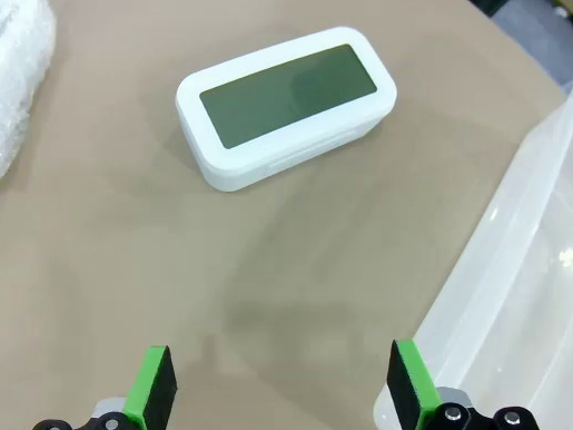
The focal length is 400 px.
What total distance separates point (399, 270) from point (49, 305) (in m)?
0.246

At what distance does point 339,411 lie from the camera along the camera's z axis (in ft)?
0.835

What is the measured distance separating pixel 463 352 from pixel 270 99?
0.585 ft

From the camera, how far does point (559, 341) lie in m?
0.299

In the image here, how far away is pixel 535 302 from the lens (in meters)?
0.300

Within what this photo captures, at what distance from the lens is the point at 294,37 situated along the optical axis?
30.5cm

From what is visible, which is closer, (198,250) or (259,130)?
(259,130)

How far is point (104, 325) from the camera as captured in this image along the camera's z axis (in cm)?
23.9

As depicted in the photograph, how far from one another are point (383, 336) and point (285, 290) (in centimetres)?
7.8

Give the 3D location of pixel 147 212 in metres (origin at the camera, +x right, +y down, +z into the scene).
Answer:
(-0.092, -0.002, 0.259)

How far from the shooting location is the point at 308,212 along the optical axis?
0.913 feet

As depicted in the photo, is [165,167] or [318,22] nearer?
[165,167]

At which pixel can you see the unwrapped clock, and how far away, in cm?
(286, 103), 24.1 cm

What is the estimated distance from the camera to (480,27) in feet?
1.144

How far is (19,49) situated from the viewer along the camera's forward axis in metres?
0.213

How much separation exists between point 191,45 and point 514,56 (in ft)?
1.032

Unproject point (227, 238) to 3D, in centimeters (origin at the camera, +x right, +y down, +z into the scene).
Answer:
(-3.9, 1.6, 26.5)

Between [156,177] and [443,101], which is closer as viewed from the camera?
[156,177]
